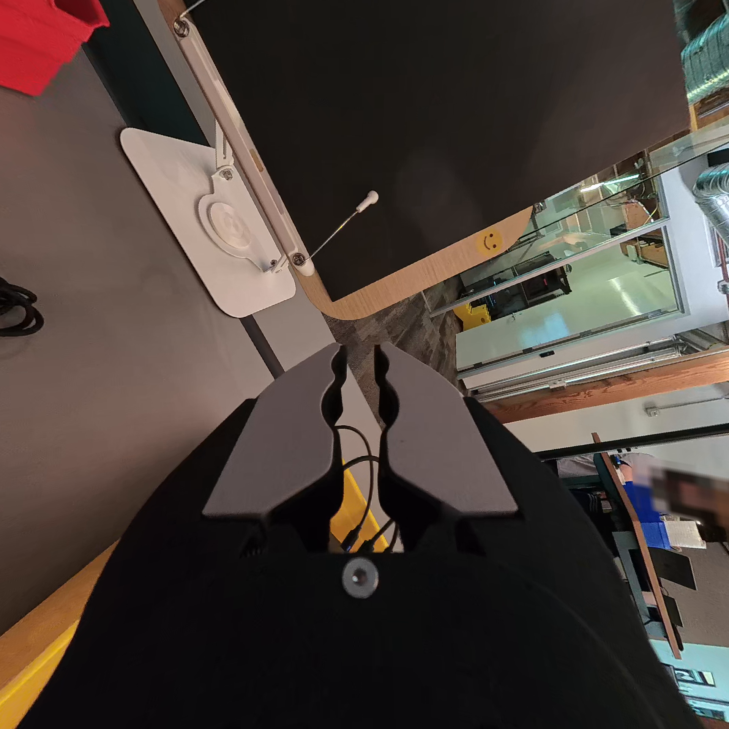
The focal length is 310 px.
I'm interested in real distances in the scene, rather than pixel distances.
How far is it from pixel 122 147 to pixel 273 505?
1.409 feet

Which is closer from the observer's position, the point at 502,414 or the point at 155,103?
the point at 155,103

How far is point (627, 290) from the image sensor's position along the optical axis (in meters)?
3.75

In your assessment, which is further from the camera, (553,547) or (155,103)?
(155,103)

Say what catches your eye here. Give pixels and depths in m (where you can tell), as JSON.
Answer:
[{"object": "white base plate", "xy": [177, 205], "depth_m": 0.352}, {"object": "grey table", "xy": [98, 374], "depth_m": 0.248}, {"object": "coiled black cable", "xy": [16, 311]}]

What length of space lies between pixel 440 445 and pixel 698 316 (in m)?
4.49

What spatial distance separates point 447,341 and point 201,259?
4.22 metres

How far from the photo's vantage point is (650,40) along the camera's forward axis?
29.2cm

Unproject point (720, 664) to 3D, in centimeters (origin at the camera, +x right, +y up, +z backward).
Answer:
(453.6, -382.4, -390.2)

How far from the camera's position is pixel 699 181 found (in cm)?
233.1

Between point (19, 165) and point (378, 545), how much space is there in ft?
1.54

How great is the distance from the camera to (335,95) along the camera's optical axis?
0.26 metres

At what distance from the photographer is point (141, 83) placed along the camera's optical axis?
0.36 metres

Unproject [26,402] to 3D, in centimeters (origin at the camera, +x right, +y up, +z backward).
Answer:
(-23.1, -2.6, -21.0)

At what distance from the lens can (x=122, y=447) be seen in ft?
0.81

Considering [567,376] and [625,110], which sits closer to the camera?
[625,110]

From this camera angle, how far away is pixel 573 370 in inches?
163.01

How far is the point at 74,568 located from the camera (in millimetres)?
207
